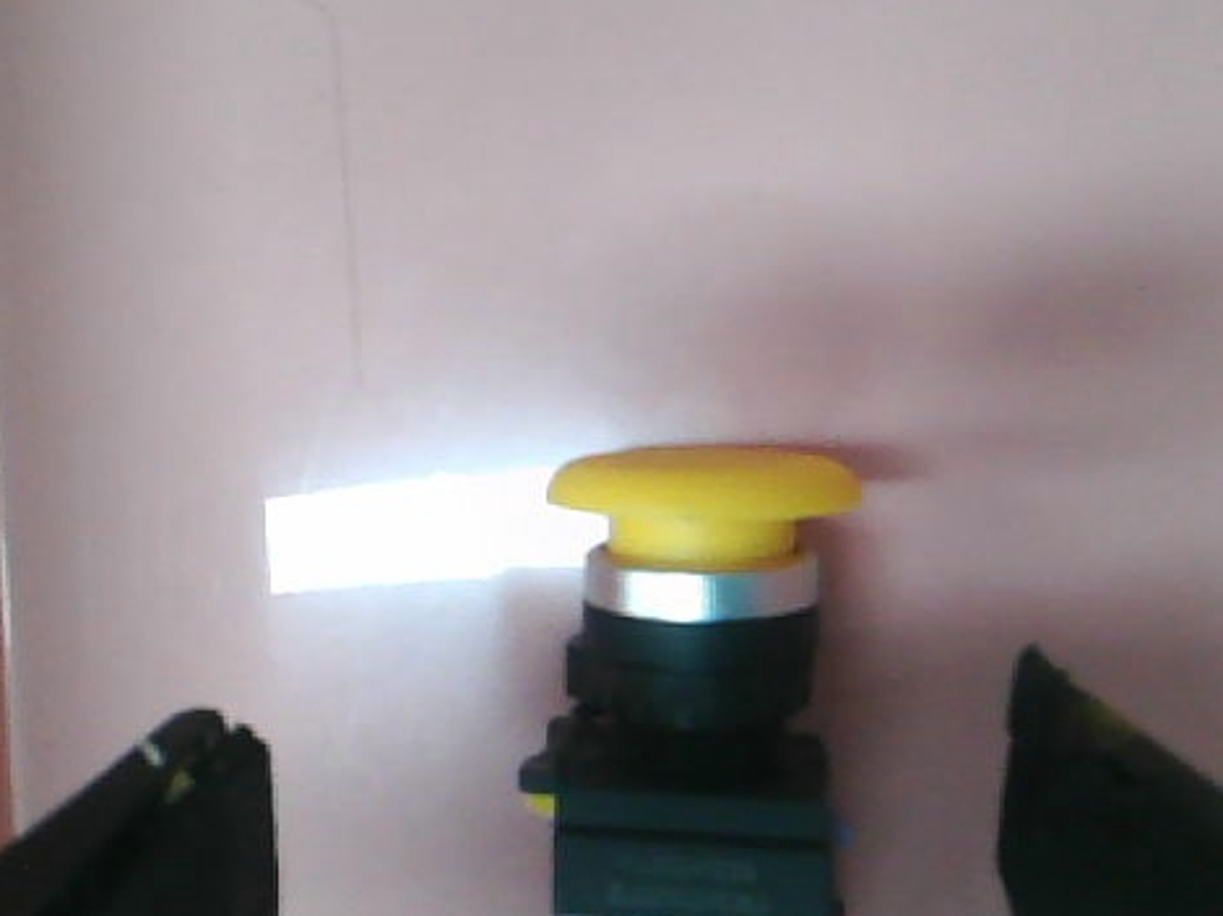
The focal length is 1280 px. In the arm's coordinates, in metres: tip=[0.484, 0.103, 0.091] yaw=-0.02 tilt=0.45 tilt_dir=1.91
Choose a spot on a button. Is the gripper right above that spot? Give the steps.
Button: pixel (690, 761)
Where the gripper would land: (685, 729)
Error right in the picture ≈ 0.000 m
Error up in the picture ≈ -0.004 m
Picture right, in the arm's axes = (cos(yaw), sin(yaw)) = (cos(-0.02), sin(-0.02)) = (1.000, -0.020)
Picture up, in the arm's axes = (-sin(yaw), cos(yaw)) = (0.020, 1.000)
Move = error right · picture right + error up · picture up = 0.000 · (1.000, -0.020) + (-0.004) · (0.020, 1.000) = (0.000, -0.004) m
Goal = tip + move = (0.484, 0.103) + (0.000, -0.004) = (0.484, 0.099) m
Length of the move = √(0.000² + (-0.004)²) = 0.004 m
Lined up (within 0.02 m)? 0.004 < 0.02, so yes
